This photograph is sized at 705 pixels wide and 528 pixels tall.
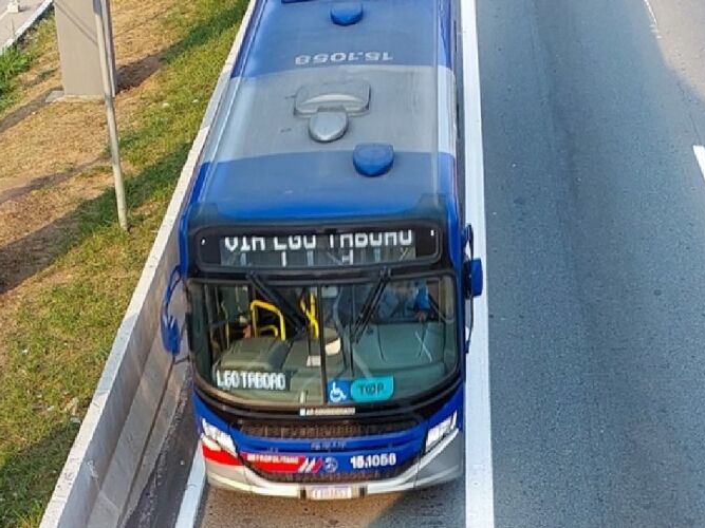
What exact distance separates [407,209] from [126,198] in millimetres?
6148

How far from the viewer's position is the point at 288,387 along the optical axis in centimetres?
802

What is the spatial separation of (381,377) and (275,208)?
135 cm

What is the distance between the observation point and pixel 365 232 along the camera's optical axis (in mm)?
7692

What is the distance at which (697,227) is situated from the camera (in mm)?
12385

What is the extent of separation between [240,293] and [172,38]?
10997 mm

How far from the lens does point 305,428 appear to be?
812 cm

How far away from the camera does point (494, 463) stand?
942 centimetres

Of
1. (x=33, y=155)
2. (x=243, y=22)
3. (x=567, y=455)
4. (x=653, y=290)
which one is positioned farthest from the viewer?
(x=243, y=22)

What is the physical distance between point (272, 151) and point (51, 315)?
3.81 metres

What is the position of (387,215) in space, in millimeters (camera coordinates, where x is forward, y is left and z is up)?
(7696, -229, 315)

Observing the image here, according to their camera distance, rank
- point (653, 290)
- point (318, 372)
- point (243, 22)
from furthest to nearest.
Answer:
point (243, 22) > point (653, 290) > point (318, 372)

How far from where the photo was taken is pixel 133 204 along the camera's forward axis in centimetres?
1328

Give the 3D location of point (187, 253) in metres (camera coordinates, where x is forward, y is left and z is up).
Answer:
(7.87, 1.11, 0.07)

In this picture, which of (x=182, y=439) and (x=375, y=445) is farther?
(x=182, y=439)

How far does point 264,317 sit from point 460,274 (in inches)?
53.2

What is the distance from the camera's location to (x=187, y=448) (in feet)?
31.4

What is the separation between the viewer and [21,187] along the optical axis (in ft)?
45.4

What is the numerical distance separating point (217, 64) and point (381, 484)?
9776 mm

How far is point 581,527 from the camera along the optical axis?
8.75 meters

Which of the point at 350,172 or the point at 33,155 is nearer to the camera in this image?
the point at 350,172

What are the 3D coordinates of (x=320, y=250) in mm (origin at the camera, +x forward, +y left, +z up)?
(7718, 209, 87)

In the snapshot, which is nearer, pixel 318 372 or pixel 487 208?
pixel 318 372
